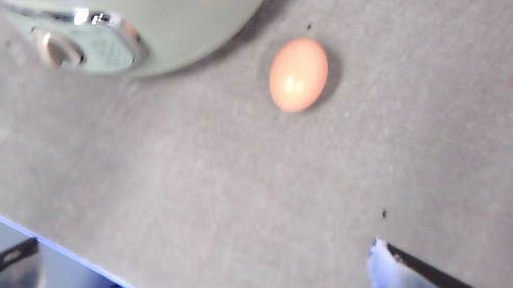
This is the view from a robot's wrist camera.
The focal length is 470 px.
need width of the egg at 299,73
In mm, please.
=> 44 millimetres.
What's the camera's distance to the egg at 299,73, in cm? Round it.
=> 35 centimetres.
